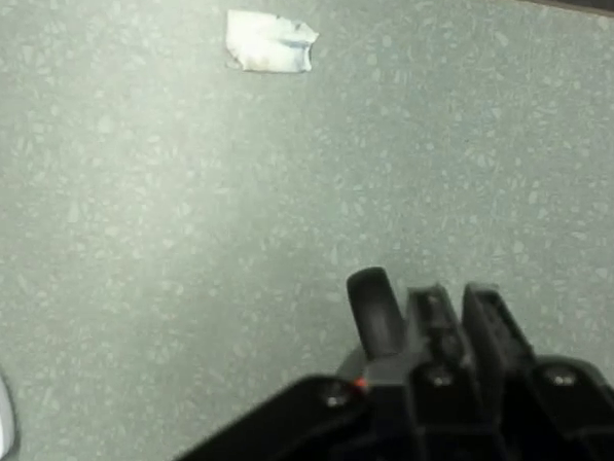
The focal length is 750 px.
3D distance between the spot at pixel column 194, row 379 and the mug at pixel column 375, row 313: 4.7 in
far object the spot at pixel column 163, row 208 vs the mug at pixel column 375, row 313: The spot at pixel column 163, row 208
straight-line distance the spot at pixel column 530, row 173 to the spot at pixel column 71, row 165: 8.3 in
the spot at pixel column 194, row 379 z distance from camera: 14.2 in
